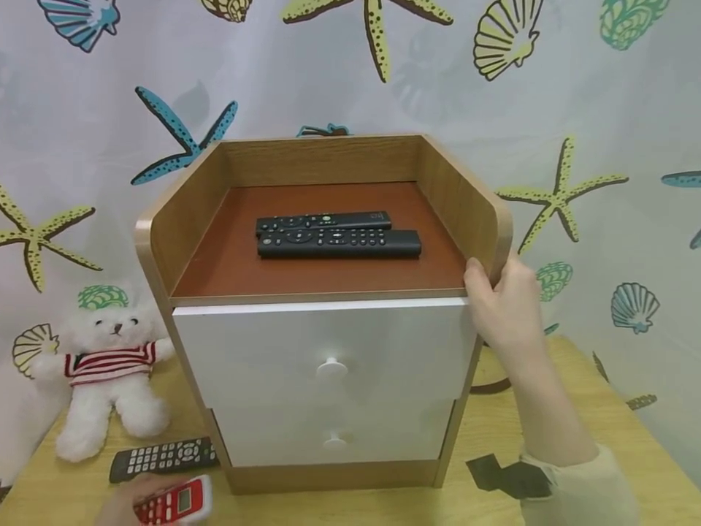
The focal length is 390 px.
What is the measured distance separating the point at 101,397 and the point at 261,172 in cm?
49.8

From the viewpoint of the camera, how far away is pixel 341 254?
1.252 feet

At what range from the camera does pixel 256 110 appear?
0.529m

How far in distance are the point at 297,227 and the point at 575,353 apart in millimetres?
661

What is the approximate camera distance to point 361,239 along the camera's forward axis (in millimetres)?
387

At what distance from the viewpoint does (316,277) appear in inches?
14.34

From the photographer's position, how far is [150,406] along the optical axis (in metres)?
0.647

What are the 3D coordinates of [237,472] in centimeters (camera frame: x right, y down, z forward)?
(-14.9, 30.5, 50.7)

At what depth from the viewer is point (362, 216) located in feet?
1.441

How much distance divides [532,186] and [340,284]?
440 mm

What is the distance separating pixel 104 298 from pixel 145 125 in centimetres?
38.6

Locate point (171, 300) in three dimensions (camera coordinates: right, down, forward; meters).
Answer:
(-0.155, 0.035, 0.329)

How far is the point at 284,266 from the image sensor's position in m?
0.375

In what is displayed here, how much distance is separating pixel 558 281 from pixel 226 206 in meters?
0.625

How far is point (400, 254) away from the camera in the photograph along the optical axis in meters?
0.383

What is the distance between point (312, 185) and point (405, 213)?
16.0 cm

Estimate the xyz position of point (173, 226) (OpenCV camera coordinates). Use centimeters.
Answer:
(-16.2, -3.8, 34.7)

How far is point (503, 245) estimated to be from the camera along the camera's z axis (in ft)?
1.071
